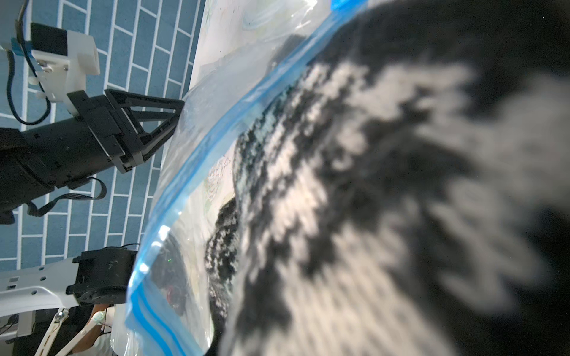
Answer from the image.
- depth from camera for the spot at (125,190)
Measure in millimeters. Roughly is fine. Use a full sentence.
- Relative to the camera, the spot at (125,190) sits at a depth of 575 mm.
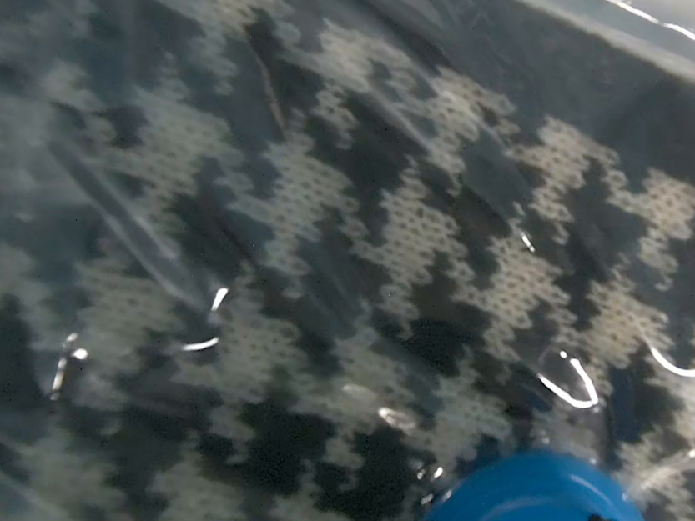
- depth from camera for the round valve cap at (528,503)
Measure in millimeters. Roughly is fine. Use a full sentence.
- Relative to the camera, the round valve cap at (528,503) sits at a depth of 89 mm.
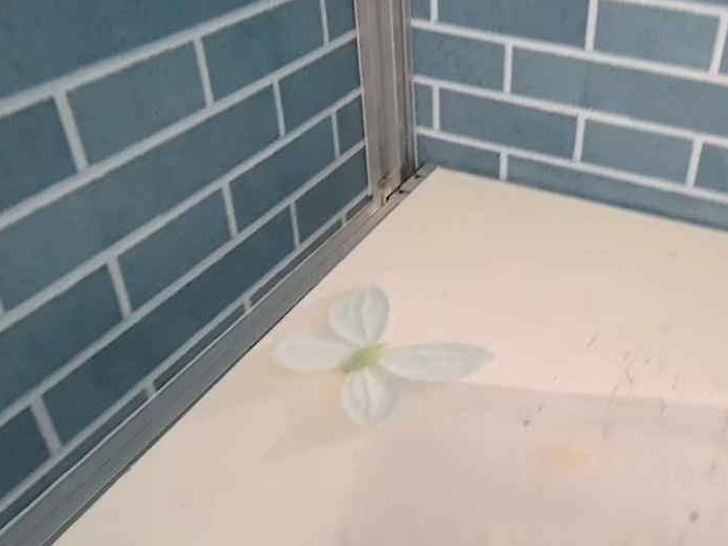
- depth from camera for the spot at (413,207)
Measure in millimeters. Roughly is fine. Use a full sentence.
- Relative to the camera, the spot at (413,207) sits at a depth of 511 mm.
